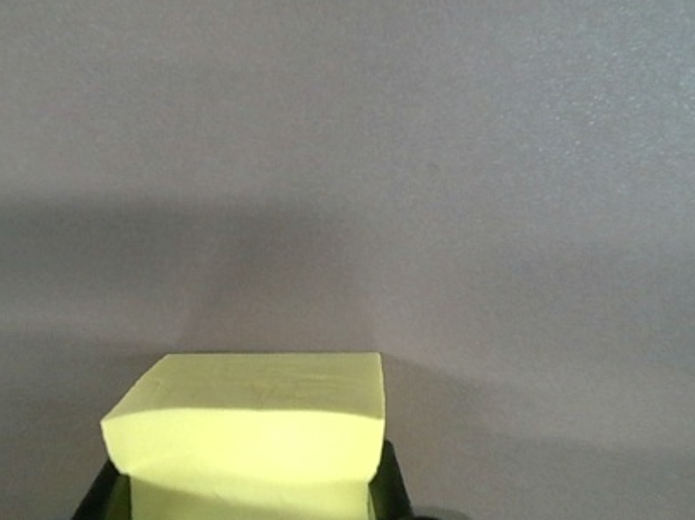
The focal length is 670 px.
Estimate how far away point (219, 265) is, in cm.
19.1
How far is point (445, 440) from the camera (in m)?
0.189
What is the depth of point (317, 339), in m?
0.190
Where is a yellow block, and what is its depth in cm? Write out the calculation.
Location: (249, 452)
Opposite edges: (132, 496), (367, 496)
Apparent size = 367 - 132 = 235 px
Real size ≈ 4.7 cm
Distance = focal length · real size / apparent size = 670 · 4.7 / 235 = 13.4 cm
